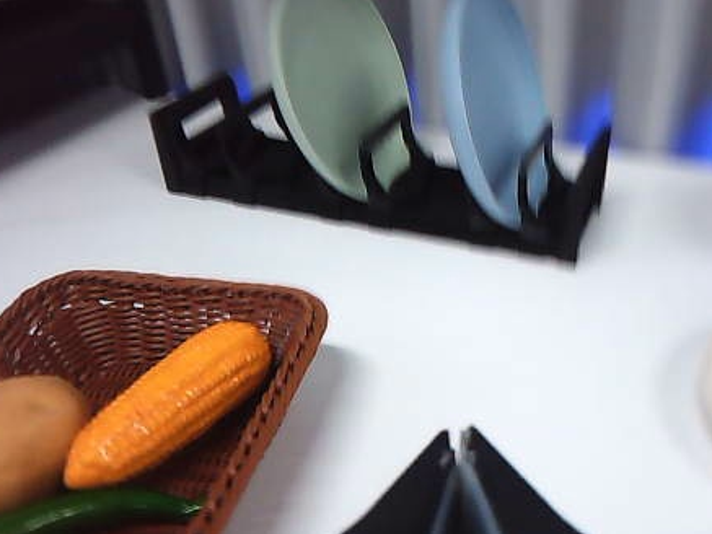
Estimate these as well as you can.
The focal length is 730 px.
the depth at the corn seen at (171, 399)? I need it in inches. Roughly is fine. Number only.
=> 15
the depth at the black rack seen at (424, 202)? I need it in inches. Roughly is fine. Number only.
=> 25
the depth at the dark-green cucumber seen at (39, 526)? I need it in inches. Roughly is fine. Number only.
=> 13
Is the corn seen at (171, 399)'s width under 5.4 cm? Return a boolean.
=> True
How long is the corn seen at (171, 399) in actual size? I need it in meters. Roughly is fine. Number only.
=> 0.13
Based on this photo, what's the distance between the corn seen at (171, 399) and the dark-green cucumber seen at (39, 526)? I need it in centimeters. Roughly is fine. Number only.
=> 8
